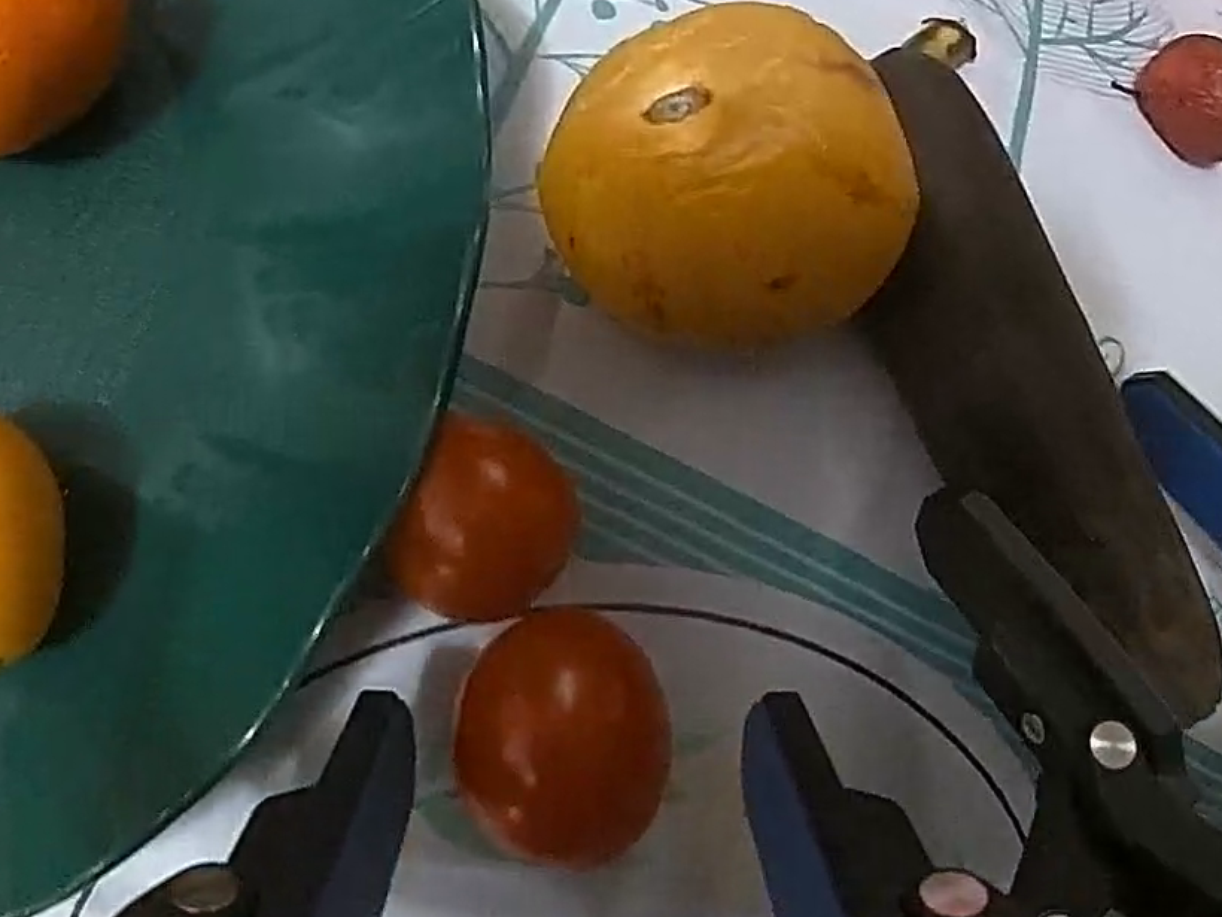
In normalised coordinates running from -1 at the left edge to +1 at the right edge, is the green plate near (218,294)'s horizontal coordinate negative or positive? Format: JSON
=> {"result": "negative"}
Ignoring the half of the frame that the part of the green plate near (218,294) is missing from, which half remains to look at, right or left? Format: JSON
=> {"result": "left"}
